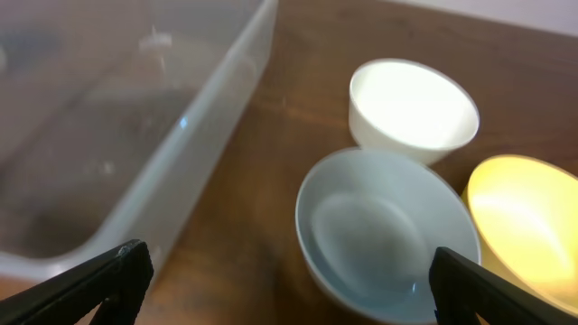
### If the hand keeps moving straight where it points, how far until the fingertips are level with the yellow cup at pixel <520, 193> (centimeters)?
15.1 centimeters

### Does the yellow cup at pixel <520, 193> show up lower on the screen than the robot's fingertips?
no

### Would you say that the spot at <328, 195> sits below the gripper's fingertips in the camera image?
no

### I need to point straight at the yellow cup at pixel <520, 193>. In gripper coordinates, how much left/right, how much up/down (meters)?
0.206 meters right and 0.061 meters down

